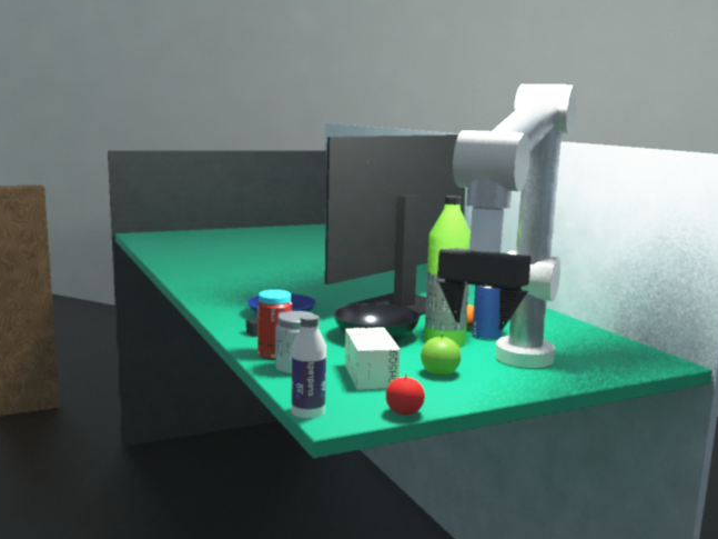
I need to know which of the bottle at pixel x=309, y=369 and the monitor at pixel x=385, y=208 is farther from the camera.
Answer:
monitor
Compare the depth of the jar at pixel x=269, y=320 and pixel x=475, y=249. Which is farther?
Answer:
jar at pixel x=269, y=320
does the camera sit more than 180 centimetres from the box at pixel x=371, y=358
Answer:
no
